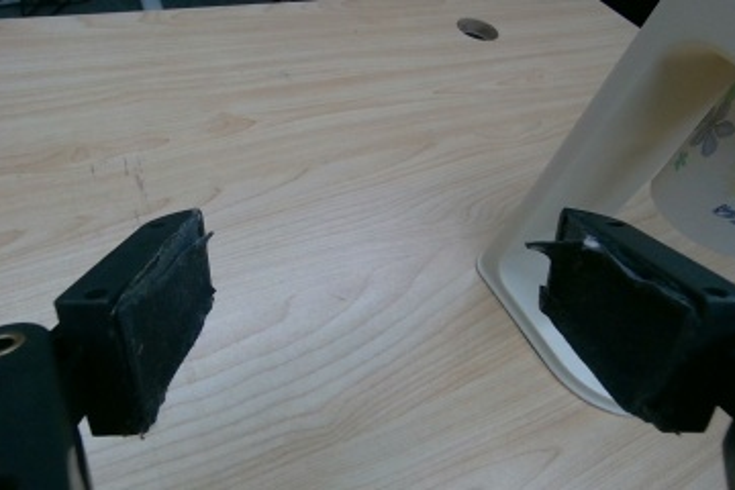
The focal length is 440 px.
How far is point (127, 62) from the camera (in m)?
0.37
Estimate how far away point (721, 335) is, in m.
0.07
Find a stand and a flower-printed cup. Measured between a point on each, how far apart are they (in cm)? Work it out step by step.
Stand: pixel (593, 154), depth ≈ 20.9 cm
Flower-printed cup: pixel (733, 184), depth ≈ 17.5 cm
Offset in the image plane ≈ 4.3 cm
Depth offset = 20.9 - 17.5 = 3.4 cm
Distance = sqrt(offset in the image plane^2 + depth offset^2) = sqrt(4.3^2 + 3.4^2) = 5.5 cm
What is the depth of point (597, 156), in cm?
21.1
